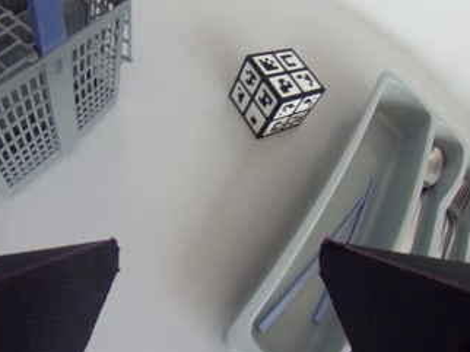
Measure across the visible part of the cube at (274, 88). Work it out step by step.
Real span ≈ 7.9 cm
Endpoints: (240, 111), (306, 68)
Span in the image = √((306 - 240)² + (111 - 68)²) = 79 px
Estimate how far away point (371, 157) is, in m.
0.36
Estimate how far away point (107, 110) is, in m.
0.29
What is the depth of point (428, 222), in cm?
32.2
